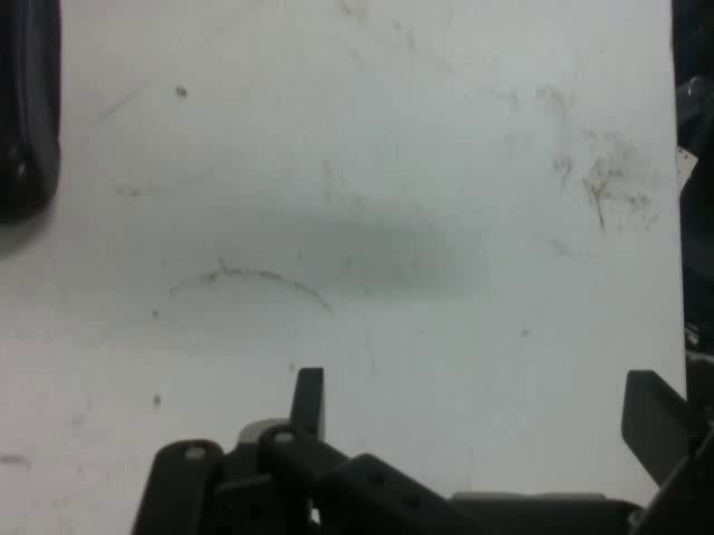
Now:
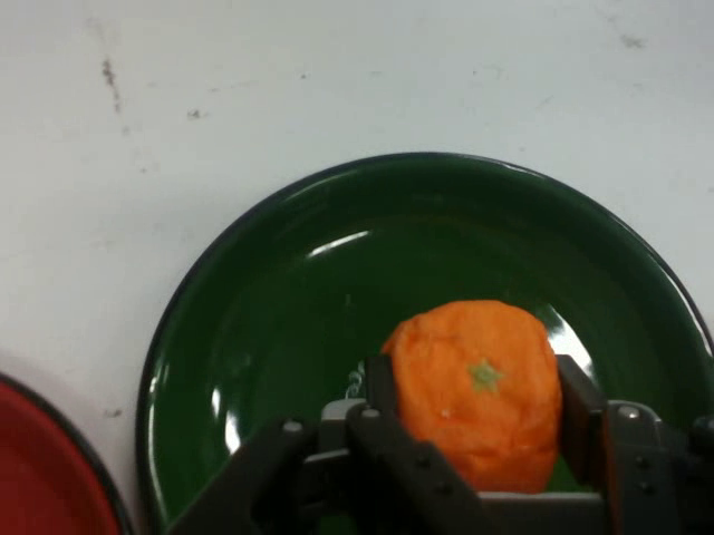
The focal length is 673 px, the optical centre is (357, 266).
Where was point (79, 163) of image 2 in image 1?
out of view
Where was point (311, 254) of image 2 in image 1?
out of view
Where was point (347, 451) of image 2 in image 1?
on the gripper
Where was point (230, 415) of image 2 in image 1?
out of view
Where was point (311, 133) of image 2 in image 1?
out of view
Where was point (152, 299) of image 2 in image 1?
out of view
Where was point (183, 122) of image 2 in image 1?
out of view
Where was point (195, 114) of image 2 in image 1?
out of view
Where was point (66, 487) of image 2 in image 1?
out of view
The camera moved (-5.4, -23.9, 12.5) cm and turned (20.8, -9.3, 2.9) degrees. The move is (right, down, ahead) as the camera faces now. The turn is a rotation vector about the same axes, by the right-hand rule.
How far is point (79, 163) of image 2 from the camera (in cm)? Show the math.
In image 1: out of view, so can't triangulate
Depth: about 34.7 cm
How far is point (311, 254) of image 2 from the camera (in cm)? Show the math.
In image 1: out of view, so can't triangulate
Depth: about 30.3 cm
